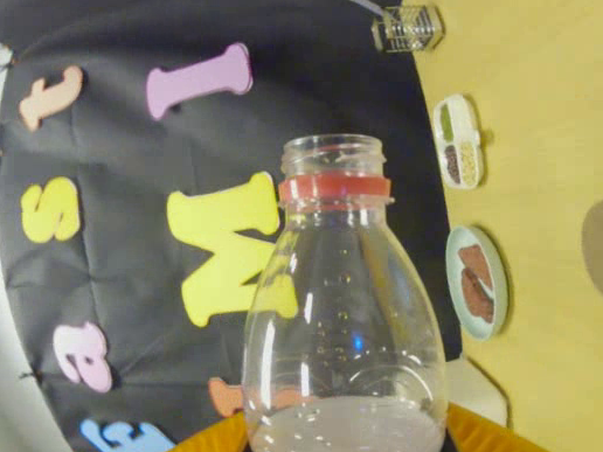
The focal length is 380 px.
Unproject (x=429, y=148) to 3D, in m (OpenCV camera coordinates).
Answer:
(0.299, -0.214, 0.842)

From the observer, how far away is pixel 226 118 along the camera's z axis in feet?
2.763

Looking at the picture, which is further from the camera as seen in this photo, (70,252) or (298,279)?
(70,252)

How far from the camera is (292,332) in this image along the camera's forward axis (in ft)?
0.285

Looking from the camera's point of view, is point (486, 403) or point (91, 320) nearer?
point (486, 403)

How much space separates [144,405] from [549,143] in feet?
3.551

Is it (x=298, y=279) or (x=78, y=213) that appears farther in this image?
(x=78, y=213)

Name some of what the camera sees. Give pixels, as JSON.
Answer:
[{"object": "clear plastic bottle", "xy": [345, 370]}, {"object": "wire holder", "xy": [408, 27]}]

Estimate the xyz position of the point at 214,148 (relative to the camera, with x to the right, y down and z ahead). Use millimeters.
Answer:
(-207, -208, 856)

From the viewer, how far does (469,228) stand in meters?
0.549

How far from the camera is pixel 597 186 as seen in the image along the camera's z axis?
10.50 inches

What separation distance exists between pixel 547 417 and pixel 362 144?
53.3 centimetres

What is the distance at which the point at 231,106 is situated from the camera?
841 mm

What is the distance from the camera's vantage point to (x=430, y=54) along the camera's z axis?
0.576 meters

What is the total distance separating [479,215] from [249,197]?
50.7 centimetres

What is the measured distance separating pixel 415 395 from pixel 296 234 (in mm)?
57

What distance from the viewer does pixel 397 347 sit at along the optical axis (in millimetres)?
85

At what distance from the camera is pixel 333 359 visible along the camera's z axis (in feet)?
0.272
